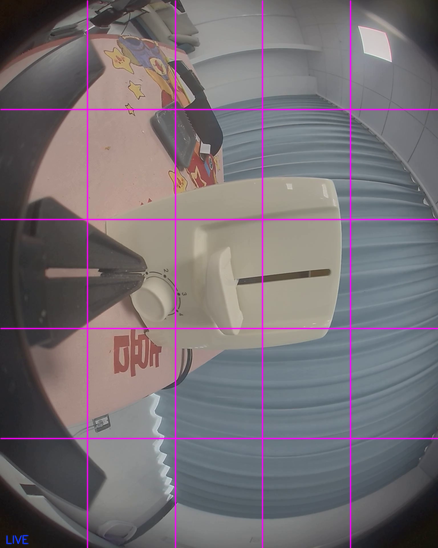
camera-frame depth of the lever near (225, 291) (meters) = 0.072
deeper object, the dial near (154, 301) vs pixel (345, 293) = pixel (345, 293)
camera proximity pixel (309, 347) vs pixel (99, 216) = pixel (99, 216)
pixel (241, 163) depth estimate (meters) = 1.298
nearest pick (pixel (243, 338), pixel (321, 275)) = pixel (321, 275)
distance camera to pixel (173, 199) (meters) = 0.080
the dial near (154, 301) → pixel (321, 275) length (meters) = 0.106
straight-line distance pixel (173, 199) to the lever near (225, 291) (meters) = 0.061
